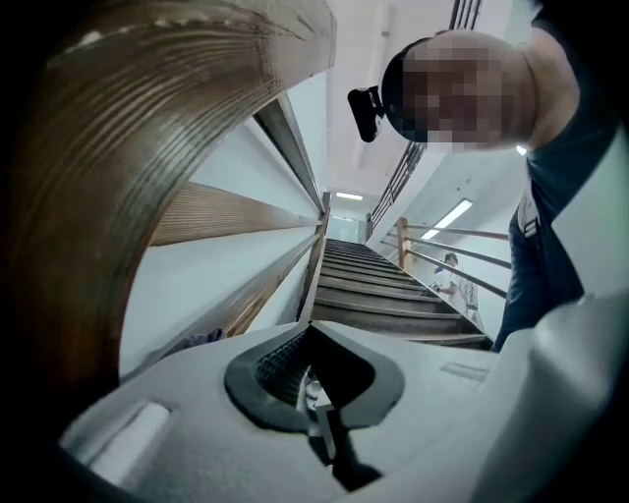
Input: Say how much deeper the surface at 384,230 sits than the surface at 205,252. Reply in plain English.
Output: About 288.4 cm further away.
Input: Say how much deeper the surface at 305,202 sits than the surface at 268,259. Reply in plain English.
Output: About 50.6 cm further away.
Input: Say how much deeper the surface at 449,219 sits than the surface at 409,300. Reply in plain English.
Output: About 80.7 cm further away.
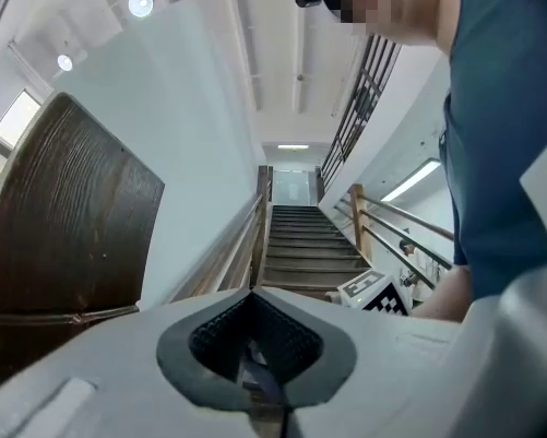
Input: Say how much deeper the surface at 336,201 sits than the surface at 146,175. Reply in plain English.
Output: About 296.9 cm further away.
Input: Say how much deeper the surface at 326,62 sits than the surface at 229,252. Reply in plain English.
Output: About 293.3 cm further away.
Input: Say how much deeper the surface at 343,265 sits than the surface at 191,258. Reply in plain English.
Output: About 128.1 cm further away.
